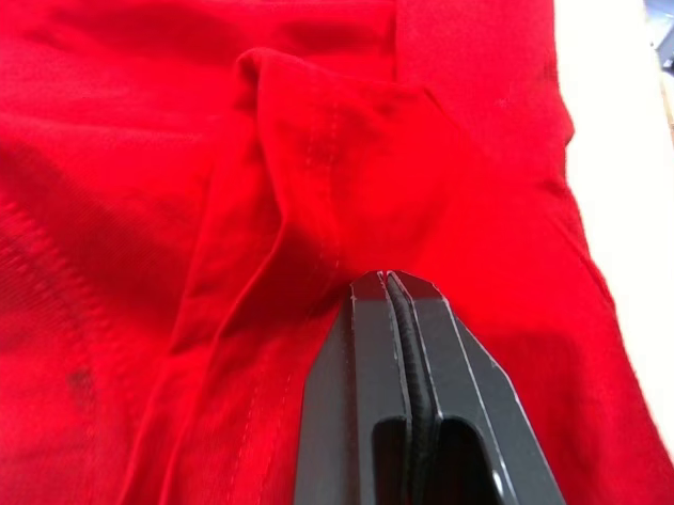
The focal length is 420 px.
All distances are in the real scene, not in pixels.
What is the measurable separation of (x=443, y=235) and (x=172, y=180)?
65 millimetres

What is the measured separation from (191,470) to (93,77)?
104 millimetres

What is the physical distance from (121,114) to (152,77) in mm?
18

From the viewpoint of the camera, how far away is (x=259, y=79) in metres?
0.101

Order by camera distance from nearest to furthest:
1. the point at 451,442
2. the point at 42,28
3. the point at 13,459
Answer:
1. the point at 451,442
2. the point at 13,459
3. the point at 42,28

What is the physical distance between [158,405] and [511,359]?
0.232 feet

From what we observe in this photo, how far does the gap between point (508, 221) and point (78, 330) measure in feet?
0.339

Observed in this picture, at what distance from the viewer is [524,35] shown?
14.7cm

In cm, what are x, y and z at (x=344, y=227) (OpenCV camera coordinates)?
(0.1, -0.5, 9.3)

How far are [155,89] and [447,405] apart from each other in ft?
0.350

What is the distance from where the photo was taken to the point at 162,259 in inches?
3.53

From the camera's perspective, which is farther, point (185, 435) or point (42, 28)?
point (42, 28)

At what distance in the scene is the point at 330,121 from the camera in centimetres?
10.0

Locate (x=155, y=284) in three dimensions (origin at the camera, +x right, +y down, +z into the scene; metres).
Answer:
(-0.039, 0.007, 0.089)

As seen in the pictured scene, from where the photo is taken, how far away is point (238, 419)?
0.079 m

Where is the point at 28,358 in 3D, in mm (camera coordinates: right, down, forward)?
(-66, 22, 88)

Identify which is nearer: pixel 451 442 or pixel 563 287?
pixel 451 442

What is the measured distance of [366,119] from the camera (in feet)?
0.351

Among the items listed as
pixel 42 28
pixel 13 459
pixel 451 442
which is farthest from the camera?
pixel 42 28

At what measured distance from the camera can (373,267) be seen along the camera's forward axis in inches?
3.64

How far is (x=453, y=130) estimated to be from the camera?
0.118 m

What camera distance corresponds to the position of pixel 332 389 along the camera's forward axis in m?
0.061

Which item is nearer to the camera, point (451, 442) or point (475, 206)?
point (451, 442)
